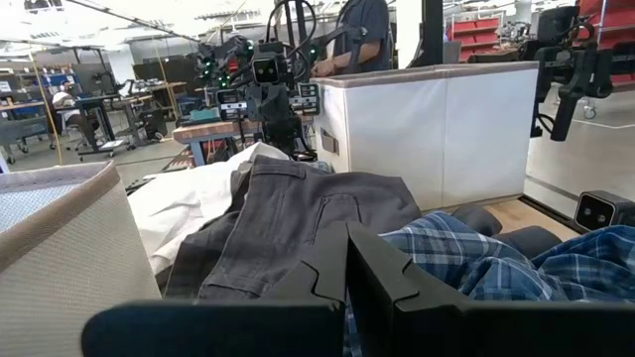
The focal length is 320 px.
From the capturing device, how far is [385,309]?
0.208 ft

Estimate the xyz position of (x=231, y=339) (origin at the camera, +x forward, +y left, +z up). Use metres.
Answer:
(0.035, 0.010, -0.017)

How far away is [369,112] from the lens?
1.374 feet

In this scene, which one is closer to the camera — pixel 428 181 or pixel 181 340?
pixel 181 340

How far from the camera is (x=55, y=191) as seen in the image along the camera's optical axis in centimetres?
17.7

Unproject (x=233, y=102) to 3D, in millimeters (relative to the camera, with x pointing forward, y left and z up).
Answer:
(584, 157, 143)

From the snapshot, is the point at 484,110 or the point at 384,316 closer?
the point at 384,316

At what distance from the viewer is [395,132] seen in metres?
0.437

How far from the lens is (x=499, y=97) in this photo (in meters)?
0.450

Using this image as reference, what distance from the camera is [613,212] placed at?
364mm

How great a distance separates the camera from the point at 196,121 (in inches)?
70.82

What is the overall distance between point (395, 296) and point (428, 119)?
0.416m

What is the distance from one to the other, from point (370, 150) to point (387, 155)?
0.027 m

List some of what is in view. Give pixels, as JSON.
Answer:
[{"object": "plaid shirt", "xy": [496, 259]}]

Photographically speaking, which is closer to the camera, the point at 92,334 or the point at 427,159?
the point at 92,334

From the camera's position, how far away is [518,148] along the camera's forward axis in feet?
1.600

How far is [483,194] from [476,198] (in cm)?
1.2

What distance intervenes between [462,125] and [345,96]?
0.178 meters
